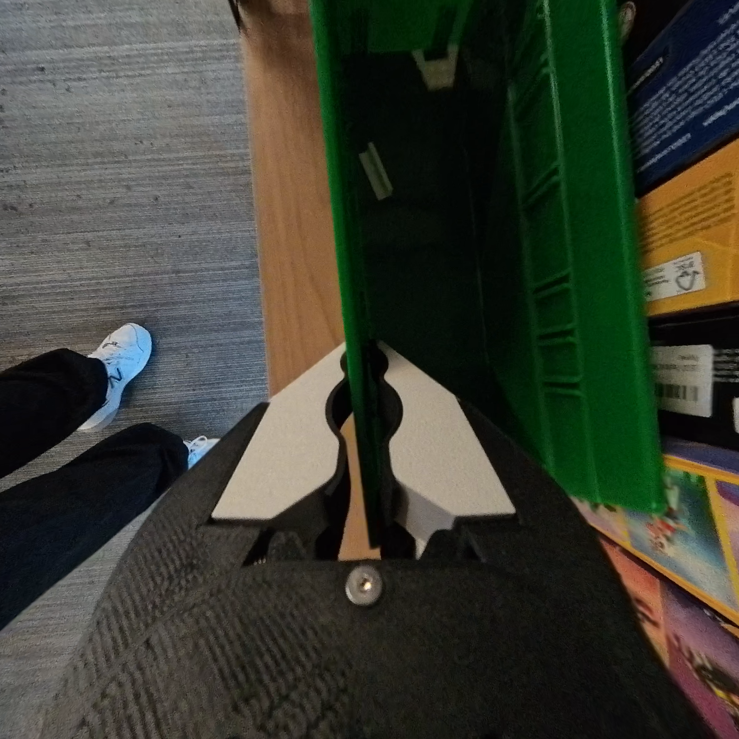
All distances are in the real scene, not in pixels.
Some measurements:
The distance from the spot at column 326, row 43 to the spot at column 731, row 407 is 0.182 metres.
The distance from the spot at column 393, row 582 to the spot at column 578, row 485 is 0.132 metres.
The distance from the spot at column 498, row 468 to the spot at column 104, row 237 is 1.152 metres.
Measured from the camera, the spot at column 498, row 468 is 0.074 metres away.
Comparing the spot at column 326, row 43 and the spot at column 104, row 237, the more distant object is the spot at column 104, row 237.
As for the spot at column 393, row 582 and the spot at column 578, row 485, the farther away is the spot at column 578, row 485.
